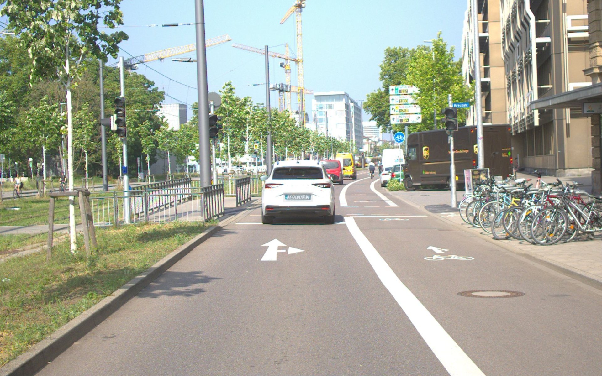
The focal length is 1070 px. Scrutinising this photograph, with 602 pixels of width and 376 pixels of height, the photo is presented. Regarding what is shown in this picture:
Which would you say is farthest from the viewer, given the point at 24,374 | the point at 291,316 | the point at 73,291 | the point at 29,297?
the point at 73,291

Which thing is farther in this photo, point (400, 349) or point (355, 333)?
point (355, 333)

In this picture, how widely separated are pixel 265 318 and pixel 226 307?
0.94m

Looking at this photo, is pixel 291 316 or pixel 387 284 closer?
pixel 291 316

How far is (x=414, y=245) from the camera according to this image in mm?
19761

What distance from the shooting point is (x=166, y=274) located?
48.1 feet

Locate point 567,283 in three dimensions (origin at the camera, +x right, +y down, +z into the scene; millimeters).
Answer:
(3368, 1239, 13497)

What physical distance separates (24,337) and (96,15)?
9690mm

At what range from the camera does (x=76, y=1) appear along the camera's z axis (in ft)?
55.0

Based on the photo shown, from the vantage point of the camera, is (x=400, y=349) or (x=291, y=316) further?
(x=291, y=316)

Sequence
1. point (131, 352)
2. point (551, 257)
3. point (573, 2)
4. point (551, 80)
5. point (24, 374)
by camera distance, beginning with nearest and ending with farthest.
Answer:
1. point (24, 374)
2. point (131, 352)
3. point (551, 257)
4. point (573, 2)
5. point (551, 80)

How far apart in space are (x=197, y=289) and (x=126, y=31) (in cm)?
633

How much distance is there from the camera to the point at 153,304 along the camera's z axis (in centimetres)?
1161

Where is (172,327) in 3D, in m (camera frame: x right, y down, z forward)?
(-1.18, 1.33, 10.03)

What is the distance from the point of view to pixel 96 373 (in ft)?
25.7

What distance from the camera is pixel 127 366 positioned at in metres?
8.06

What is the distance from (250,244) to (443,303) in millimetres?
8362

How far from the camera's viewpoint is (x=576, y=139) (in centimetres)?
6514

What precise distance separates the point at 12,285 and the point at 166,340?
551 cm

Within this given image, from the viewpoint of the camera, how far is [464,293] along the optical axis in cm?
1267

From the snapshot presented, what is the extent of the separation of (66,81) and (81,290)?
5.70 m

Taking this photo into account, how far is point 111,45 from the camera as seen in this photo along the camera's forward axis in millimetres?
17833

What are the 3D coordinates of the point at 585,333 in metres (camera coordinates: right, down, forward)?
(2.56, 1.33, 9.60)
